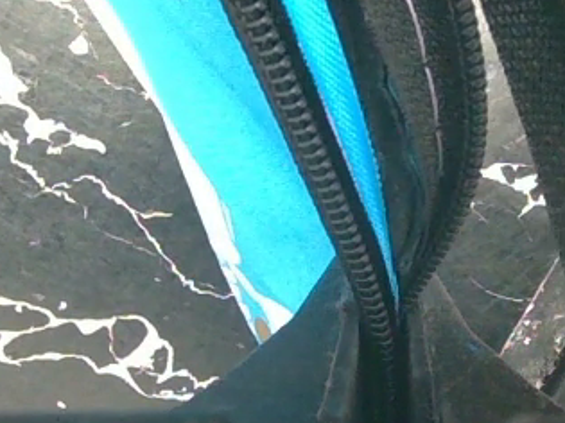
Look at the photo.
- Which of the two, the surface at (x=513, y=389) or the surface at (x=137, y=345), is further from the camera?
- The surface at (x=137, y=345).
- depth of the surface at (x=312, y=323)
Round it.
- 11 cm.
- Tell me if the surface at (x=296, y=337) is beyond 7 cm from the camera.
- Yes.
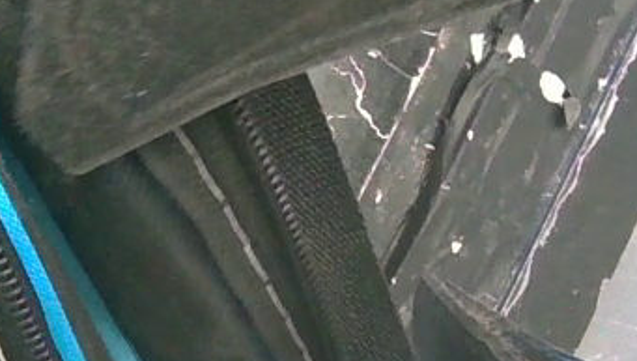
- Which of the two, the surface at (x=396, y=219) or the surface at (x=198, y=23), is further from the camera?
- The surface at (x=396, y=219).
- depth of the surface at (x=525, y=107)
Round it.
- 40 cm.
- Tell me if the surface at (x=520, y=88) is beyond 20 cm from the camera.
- Yes.
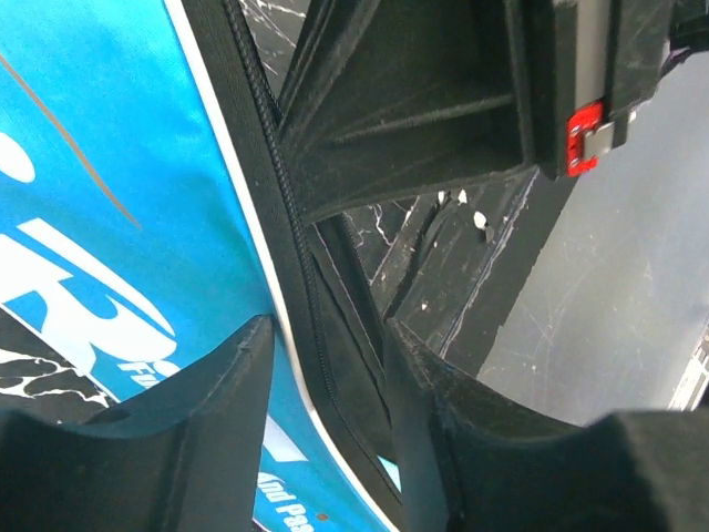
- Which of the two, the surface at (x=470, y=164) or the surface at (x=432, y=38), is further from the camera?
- The surface at (x=470, y=164).
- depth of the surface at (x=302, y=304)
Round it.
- 14 cm.
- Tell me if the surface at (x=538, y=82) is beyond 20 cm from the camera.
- No.
